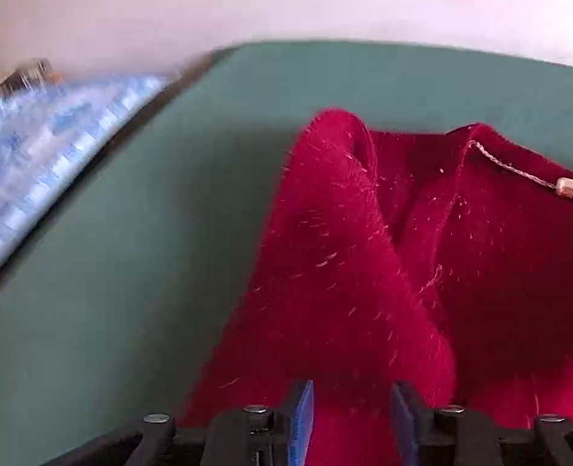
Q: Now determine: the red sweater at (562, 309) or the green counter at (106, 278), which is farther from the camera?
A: the green counter
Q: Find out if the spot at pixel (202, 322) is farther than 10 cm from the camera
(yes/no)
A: yes
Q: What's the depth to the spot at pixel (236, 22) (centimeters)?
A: 51.7 cm
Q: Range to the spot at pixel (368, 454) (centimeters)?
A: 14.8 cm
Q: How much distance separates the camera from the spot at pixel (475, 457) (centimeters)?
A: 6.7 cm
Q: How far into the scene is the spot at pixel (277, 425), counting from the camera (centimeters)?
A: 9.4 cm
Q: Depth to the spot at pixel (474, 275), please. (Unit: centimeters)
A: 20.6 cm
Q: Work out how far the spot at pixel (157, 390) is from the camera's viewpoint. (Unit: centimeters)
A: 22.3 cm
